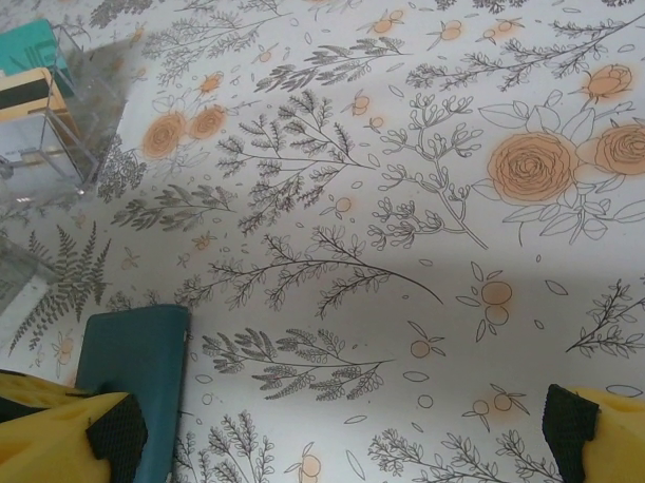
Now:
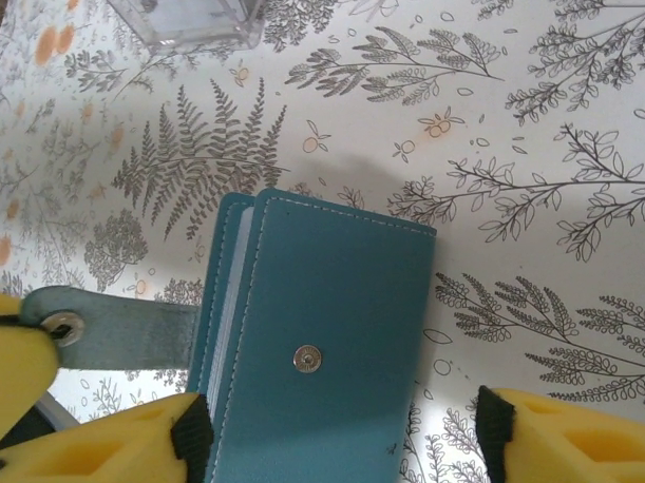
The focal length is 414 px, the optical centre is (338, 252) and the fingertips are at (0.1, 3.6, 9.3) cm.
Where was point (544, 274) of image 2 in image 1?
[259, 323]
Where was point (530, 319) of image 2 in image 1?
[253, 353]
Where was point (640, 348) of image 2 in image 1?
[305, 356]
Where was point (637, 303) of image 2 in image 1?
[303, 329]
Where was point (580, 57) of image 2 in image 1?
[271, 197]
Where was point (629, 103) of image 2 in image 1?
[294, 220]
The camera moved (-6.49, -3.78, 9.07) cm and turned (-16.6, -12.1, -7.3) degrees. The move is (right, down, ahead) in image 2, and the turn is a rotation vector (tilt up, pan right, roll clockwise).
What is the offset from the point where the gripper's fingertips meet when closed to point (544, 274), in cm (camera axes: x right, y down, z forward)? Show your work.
Same point in image 1: (259, 323)
Lens distortion: small
With the camera's turn undone = (259, 323) rotated by (16.6, 12.1, 7.3) degrees = (347, 197)
Shift in x = 347 − 544 = -197 px
Pixels from centre = 347 − 338 = 9 px
Depth = (focal length × move right − pixels from centre × move ahead) / shift = (414 × (-6.49) − 9 × 9.07) / (-197) = (-2686.86 − 81.63) / (-197) = -2768.49 / (-197) = 14.1 cm
Right of the camera = (x − centre x) × depth / focal length = (544 − 338) × 14.1 / 414 = 7.0 cm
Down from the camera = (y − centre y) × depth / focal length = (274 − 252) × 14.1 / 414 = 0.7 cm
Offset = (right, down, depth) − fingertips = (7.0, 0.7, 14.1) − (0.1, 3.6, 9.3) = (6.9, -2.9, 4.8) cm
If I closed now, would that point be between the fingertips? no
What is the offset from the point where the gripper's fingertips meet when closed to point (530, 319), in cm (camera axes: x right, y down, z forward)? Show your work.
Same point in image 1: (253, 353)
Lens distortion: small
With the camera's turn undone = (253, 353) rotated by (16.6, 12.1, 7.3) degrees = (339, 225)
Shift in x = 339 − 530 = -191 px
Pixels from centre = 339 − 338 = 1 px
Depth = (focal length × move right − pixels from centre × move ahead) / shift = (414 × (-6.49) − 1 × 9.07) / (-191) = (-2686.86 − 9.07) / (-191) = -2695.93 / (-191) = 14.1 cm
Right of the camera = (x − centre x) × depth / focal length = (530 − 338) × 14.1 / 414 = 6.5 cm
Down from the camera = (y − centre y) × depth / focal length = (319 − 252) × 14.1 / 414 = 2.3 cm
Offset = (right, down, depth) − fingertips = (6.5, 2.3, 14.1) − (0.1, 3.6, 9.3) = (6.4, -1.3, 4.8) cm
If I closed now, would that point be between the fingertips? no
